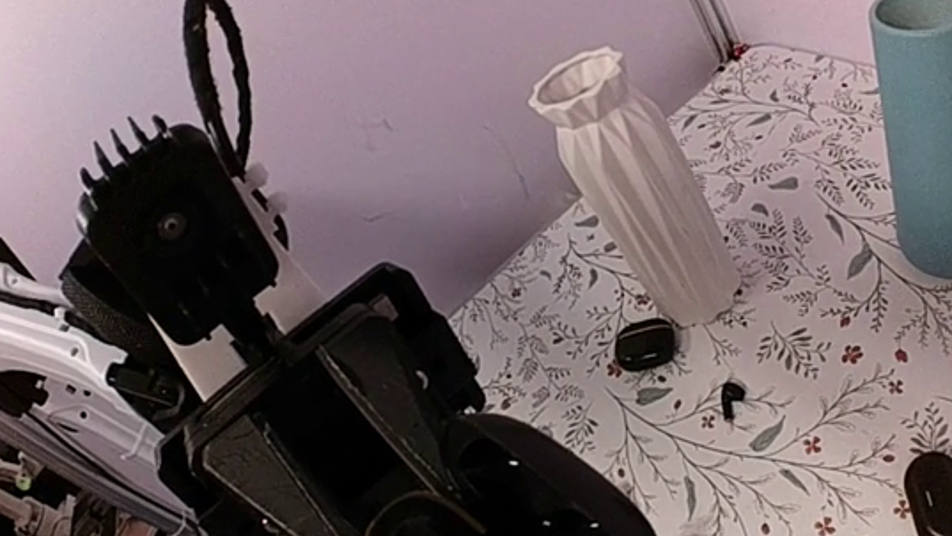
Pulling the white vase toward the side edge of the photo it's farthest from: left or right?
Answer:
Left.
Suppose you trimmed away the left half of the picture. Would most of the white vase remain?
Answer:
Yes.
